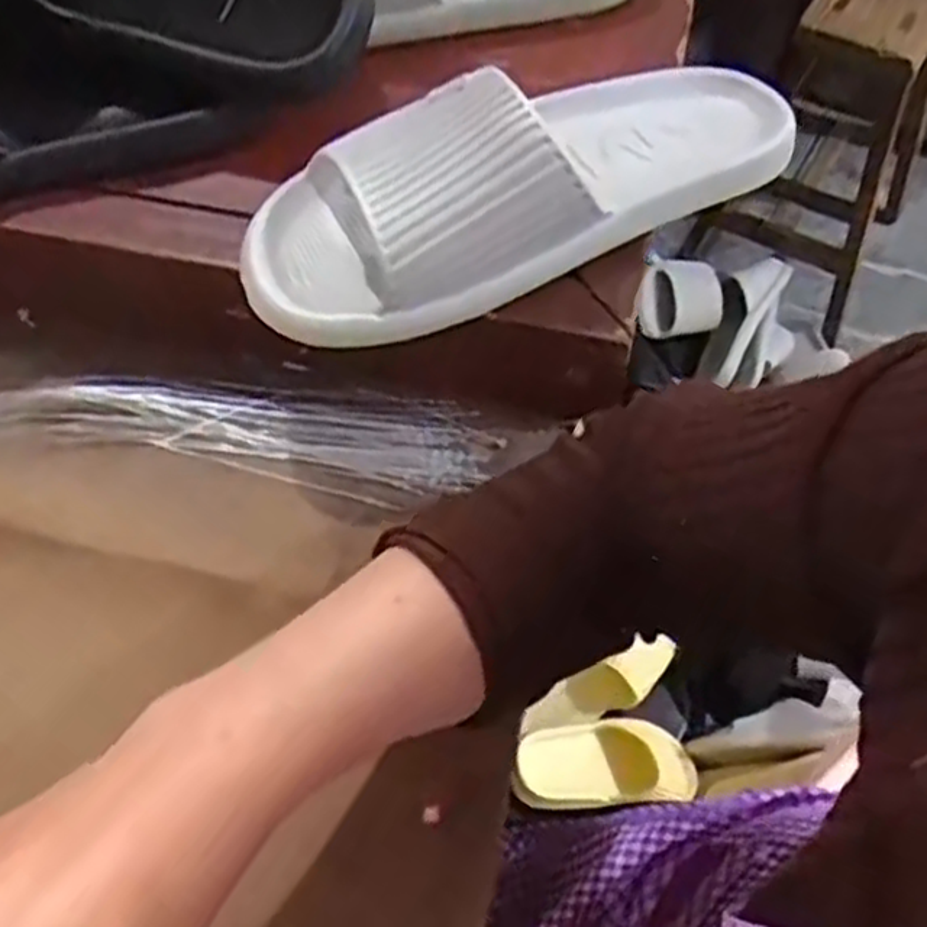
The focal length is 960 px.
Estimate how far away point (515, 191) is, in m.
0.397
